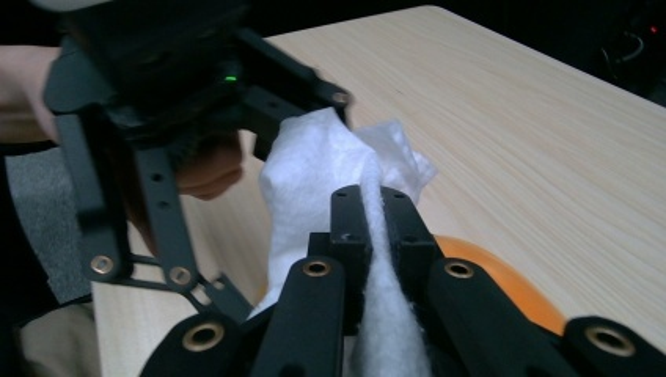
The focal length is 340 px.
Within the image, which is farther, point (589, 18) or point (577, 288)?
point (589, 18)

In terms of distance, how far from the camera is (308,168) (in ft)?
0.372

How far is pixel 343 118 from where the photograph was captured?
0.147 metres

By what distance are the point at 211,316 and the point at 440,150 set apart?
31.6 cm

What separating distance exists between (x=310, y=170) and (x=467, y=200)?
0.218m

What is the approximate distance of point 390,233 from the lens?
0.088 metres

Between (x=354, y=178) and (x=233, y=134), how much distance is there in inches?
3.06

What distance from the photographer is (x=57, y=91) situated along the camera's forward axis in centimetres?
11.2

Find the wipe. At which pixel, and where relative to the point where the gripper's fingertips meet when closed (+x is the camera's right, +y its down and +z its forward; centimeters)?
(314, 172), offset (-1.5, -1.2, 0.3)

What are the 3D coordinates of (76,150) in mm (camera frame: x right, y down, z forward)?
(-82, -12, 108)

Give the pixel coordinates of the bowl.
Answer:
(503, 283)

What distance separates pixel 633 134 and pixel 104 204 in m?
0.477

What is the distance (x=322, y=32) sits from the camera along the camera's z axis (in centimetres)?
54.1

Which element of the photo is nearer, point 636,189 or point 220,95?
point 220,95

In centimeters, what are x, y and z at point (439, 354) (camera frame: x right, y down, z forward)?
(2.0, 3.1, 6.4)

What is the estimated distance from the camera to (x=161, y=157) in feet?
0.389

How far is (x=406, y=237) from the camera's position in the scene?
0.079 m

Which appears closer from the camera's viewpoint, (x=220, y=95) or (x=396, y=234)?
(x=396, y=234)

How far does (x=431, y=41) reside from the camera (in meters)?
0.523
